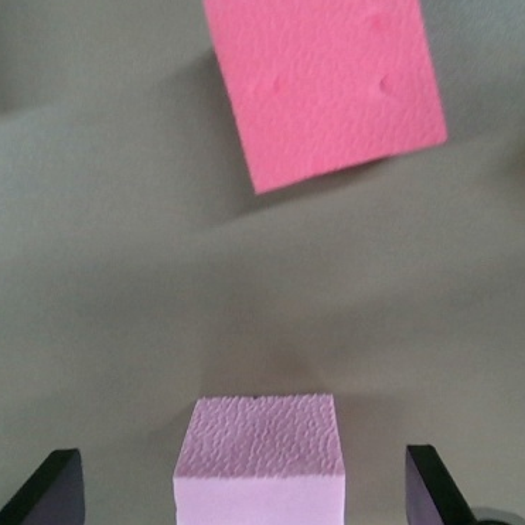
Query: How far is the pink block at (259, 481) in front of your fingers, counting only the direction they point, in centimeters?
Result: 2.1 cm
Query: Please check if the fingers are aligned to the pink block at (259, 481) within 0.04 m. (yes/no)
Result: yes
